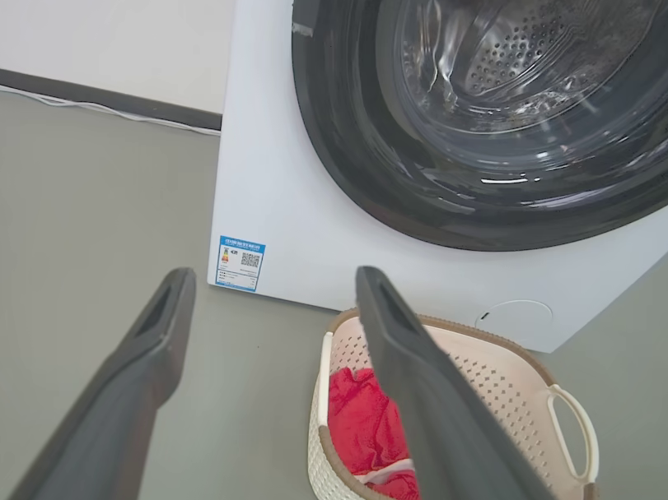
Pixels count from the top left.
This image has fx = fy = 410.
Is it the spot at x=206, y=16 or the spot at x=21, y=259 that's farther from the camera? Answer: spot at x=206, y=16
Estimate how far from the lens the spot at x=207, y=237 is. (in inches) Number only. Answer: 29.7
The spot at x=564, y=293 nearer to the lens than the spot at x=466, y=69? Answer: no
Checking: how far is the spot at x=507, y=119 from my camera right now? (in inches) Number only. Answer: 18.7
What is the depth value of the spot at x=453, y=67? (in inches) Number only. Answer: 17.2
